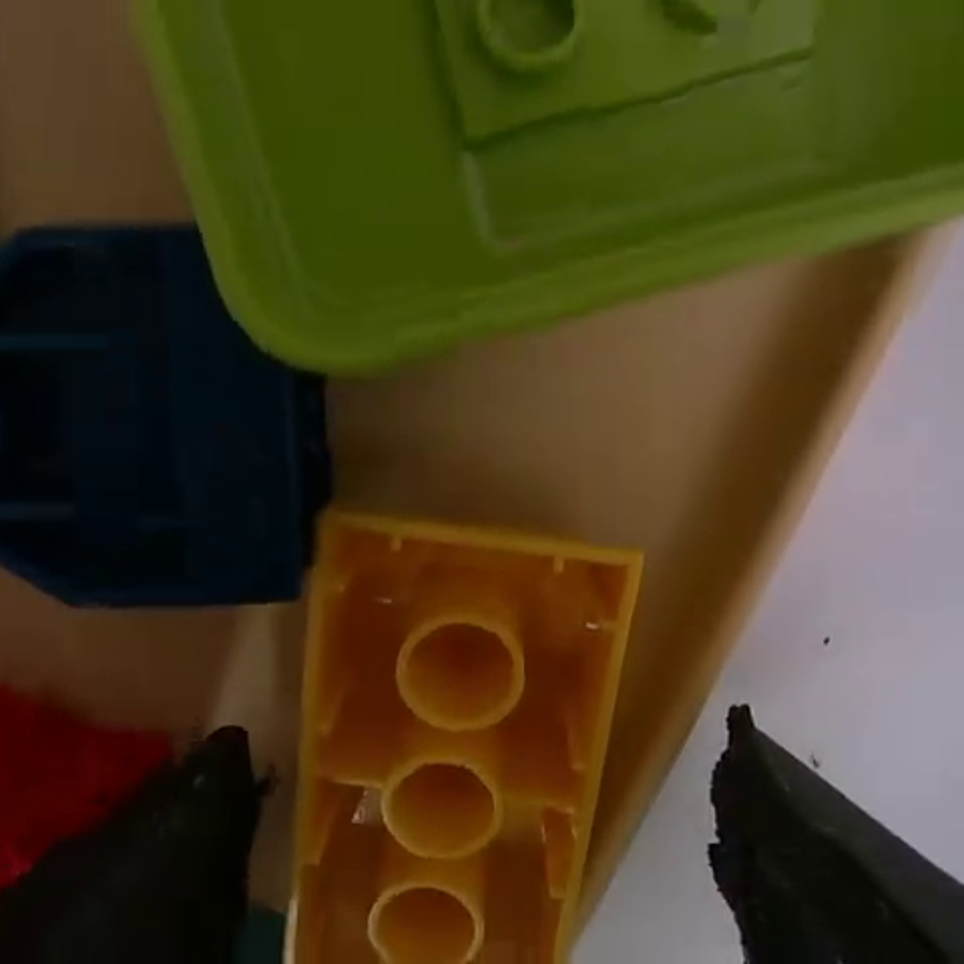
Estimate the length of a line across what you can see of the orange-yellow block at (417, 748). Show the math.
True span ≈ 3.1 cm
Edges: (302, 735), (599, 771)
Span in the image = √((599 - 302)² + (771 - 735)²) = 299 px
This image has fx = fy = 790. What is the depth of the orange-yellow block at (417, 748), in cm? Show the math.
Distance = focal length × true span / span in the image = 790 × 3.1 / 299 = 8.2 cm
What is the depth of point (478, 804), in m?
0.082
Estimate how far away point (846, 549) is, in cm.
9.8
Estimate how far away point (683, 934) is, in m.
0.113
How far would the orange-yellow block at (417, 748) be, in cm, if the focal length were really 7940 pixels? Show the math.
Distance = focal length × true span / span in the image = 7940 × 3.1 / 299 = 82.3 cm
